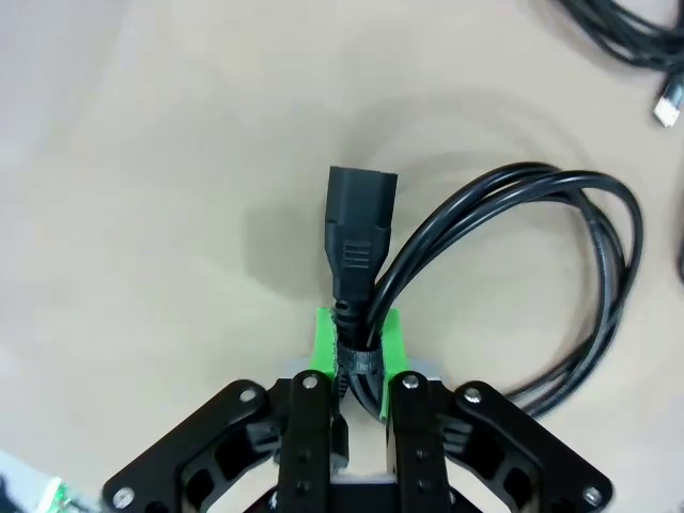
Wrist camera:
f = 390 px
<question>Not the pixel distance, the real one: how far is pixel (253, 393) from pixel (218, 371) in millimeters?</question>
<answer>~88 millimetres.</answer>
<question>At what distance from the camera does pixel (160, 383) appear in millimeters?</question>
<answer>~183 millimetres.</answer>
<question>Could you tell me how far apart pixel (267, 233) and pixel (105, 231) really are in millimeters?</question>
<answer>~76 millimetres.</answer>
